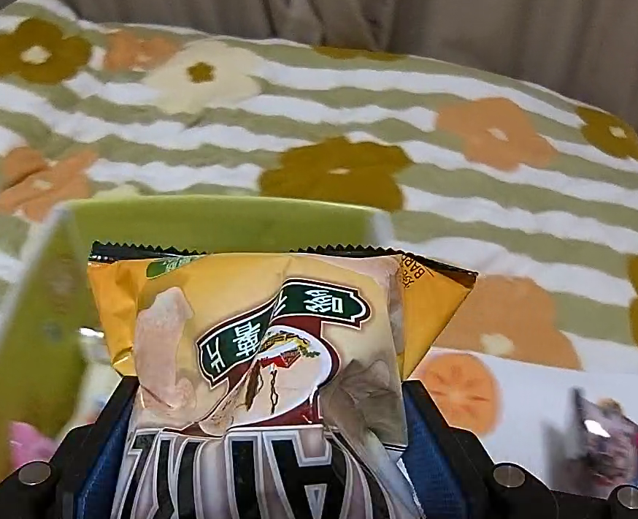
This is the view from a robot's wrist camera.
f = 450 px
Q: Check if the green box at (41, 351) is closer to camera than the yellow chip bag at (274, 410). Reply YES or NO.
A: NO.
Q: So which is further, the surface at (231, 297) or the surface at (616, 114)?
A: The surface at (616, 114).
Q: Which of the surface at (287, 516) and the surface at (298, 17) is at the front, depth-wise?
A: The surface at (287, 516).
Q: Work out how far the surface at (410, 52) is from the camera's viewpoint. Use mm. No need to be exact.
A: Approximately 1204 millimetres.
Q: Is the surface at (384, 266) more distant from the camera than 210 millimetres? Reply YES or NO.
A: NO.
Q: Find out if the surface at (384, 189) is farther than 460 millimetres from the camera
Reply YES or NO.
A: YES.
